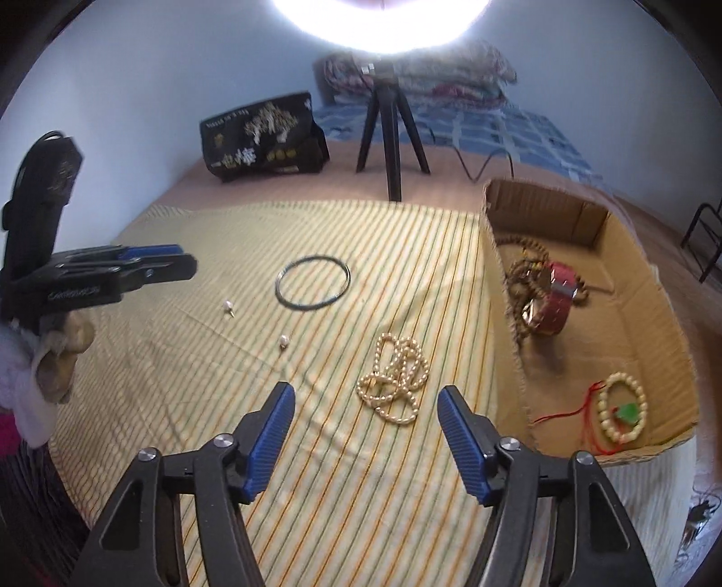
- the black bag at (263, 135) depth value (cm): 37.2
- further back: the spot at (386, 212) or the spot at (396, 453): spot at (386, 212)
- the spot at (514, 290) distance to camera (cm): 21.7
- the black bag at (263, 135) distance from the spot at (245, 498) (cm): 48.7
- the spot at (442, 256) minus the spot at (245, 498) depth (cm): 19.8
